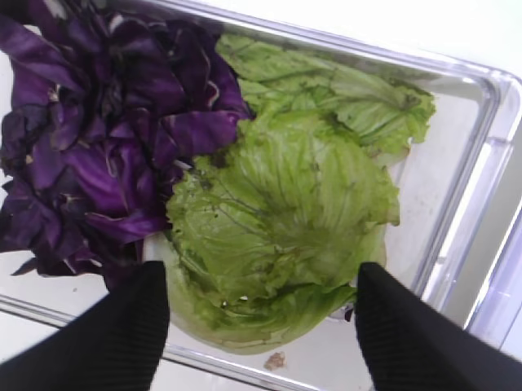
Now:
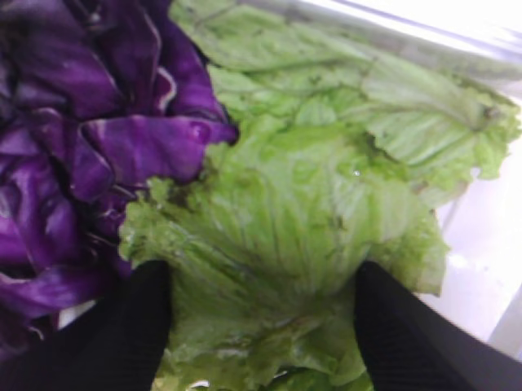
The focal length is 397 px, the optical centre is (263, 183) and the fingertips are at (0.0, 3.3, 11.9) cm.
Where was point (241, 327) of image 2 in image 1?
[263, 250]
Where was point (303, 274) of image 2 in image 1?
[298, 206]
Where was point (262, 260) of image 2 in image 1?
[271, 197]
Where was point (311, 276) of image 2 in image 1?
[303, 207]
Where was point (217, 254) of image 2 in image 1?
[242, 206]
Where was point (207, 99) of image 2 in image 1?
[237, 100]
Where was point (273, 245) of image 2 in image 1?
[277, 182]
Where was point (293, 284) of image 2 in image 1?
[293, 216]
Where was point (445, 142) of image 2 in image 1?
[385, 119]
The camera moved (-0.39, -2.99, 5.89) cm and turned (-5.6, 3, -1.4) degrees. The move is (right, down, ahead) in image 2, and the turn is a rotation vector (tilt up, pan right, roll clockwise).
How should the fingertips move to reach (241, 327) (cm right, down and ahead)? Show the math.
In image 1: (263, 250)
Lens distortion: small
With the camera's turn undone = (263, 250) rotated by (5.6, -3, 1.4) degrees = (241, 210)
Disparity in y = 210 - 327 = -117 px
Pixels from centre = 210 - 183 = 27 px
Depth = (focal length * move down - pixels from centre * move ahead) / disparity = (397 * (-2.99) - 27 * 5.89) / (-117) = (-1187.03 - 159.03) / (-117) = -1346.06 / (-117) = 11.5 cm
Right of the camera = (x - centre x) * depth / focal length = (241 - 263) * 11.5 / 397 = -0.6 cm
Down from the camera = (y - centre y) * depth / focal length = (327 - 183) * 11.5 / 397 = 4.2 cm
From the fingertips = (right, down, depth) - fingertips = (-0.6, 4.2, 11.5) - (0.0, 3.3, 11.9) = (-0.6, 0.9, -0.4) cm
Would the fingertips close on that exact spot? yes
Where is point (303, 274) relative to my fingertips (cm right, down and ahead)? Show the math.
In image 1: (298, 206)
Lens distortion: small
With the camera's turn undone = (298, 206) rotated by (5.6, -3, 1.4) degrees = (277, 168)
Disparity in y = 168 - 274 = -106 px
Pixels from centre = 168 - 183 = -15 px
Depth = (focal length * move down - pixels from centre * move ahead) / disparity = (397 * (-2.99) - (-15) * 5.89) / (-106) = (-1187.03 - (-88.35)) / (-106) = -1098.68 / (-106) = 10.4 cm
Right of the camera = (x - centre x) * depth / focal length = (303 - 263) * 10.4 / 397 = 1.0 cm
Down from the camera = (y - centre y) * depth / focal length = (274 - 183) * 10.4 / 397 = 2.4 cm
From the fingertips = (right, down, depth) - fingertips = (1.0, 2.4, 10.4) - (0.0, 3.3, 11.9) = (1.0, -0.9, -1.5) cm
Would the fingertips close on that exact spot? maybe
